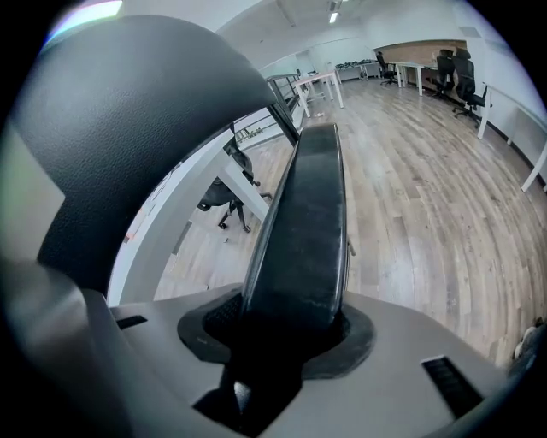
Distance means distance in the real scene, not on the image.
Input: what is distance between point [385, 141] and point [361, 184]
Output: roughly 74.8 cm
Input: Please tell me the depth of point [387, 197] as seen from the camera.
Output: roughly 74.6 cm
Input: Depth check: is point [383, 271] in front of point [378, 230] from the camera's point of view? Answer yes or no.
Output: yes
Input: closer one? point [361, 184] / point [265, 133]
Output: point [361, 184]
Input: Please report the distance between the lens and point [385, 141].
Output: roughly 101.5 cm
Input: Depth of point [232, 274] from the viewer?
Output: roughly 101.3 cm
